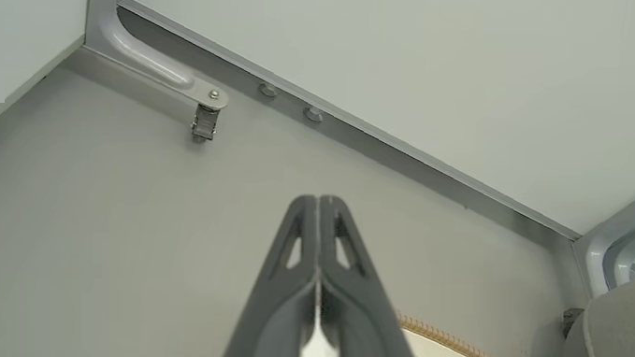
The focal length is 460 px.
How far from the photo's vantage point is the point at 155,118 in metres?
0.68

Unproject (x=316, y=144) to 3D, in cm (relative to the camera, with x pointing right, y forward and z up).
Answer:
(-0.1, 80.6, 6.1)

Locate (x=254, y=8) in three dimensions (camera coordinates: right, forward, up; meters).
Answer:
(-0.092, 0.670, 0.250)

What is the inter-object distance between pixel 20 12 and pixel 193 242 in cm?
31.2

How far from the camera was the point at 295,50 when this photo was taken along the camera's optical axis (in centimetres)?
70.6

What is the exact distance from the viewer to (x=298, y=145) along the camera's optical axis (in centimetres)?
78.2

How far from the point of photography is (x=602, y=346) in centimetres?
60.1

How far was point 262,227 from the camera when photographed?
0.64 meters

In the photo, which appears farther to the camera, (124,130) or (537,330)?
(537,330)

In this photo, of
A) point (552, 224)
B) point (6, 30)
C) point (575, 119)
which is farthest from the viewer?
point (552, 224)

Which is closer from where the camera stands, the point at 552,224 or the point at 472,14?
the point at 472,14

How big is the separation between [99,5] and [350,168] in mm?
457

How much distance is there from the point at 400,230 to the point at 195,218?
34.4 cm

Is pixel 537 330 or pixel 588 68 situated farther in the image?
pixel 537 330

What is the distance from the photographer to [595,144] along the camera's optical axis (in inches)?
28.85

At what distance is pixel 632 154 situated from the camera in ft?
2.41

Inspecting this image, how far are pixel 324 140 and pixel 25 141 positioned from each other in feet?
1.53

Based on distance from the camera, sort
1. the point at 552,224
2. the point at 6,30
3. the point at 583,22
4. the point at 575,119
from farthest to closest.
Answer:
the point at 552,224 > the point at 575,119 > the point at 583,22 > the point at 6,30

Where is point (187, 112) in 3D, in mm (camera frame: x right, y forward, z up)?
(-203, 712, 104)

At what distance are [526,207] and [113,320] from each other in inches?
27.90

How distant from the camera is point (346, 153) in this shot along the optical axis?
0.83 meters

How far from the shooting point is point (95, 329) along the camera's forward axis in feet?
1.51

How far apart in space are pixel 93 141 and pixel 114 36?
14.1 centimetres
